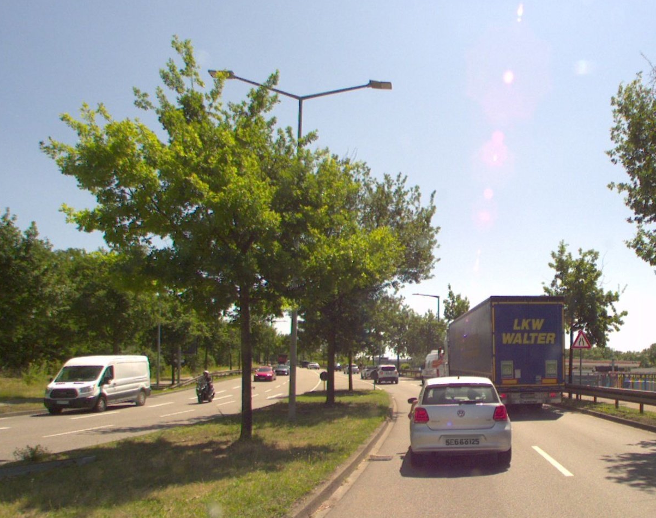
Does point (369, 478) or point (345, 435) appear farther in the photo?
point (345, 435)

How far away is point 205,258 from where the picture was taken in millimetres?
9460

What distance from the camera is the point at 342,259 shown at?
1140cm

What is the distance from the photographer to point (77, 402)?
24396 millimetres

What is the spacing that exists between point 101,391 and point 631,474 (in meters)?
23.5

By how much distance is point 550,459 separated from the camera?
773 centimetres

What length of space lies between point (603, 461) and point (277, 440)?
6.51m

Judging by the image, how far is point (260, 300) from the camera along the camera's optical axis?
37.5ft

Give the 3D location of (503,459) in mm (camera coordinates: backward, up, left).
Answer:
(-7636, -3070, -2748)

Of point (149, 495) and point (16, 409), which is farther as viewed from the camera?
point (16, 409)

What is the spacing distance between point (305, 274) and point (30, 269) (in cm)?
1870

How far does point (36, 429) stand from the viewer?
58.4 ft

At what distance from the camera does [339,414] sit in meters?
17.0

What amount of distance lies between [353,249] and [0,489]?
6596 mm

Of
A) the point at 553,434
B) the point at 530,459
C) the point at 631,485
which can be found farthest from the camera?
the point at 553,434

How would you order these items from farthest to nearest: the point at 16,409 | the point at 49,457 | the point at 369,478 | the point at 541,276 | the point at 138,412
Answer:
the point at 16,409 → the point at 138,412 → the point at 541,276 → the point at 49,457 → the point at 369,478

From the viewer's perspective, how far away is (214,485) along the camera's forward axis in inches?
265

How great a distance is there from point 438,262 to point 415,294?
3034 cm

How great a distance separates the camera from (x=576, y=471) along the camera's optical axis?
681cm

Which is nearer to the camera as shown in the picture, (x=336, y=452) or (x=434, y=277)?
(x=336, y=452)

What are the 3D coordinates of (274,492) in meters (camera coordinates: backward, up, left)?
(-5.89, -2.57, 0.59)

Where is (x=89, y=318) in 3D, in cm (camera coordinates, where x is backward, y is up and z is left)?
(-3311, -352, 1261)

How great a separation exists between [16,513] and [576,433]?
10253 mm
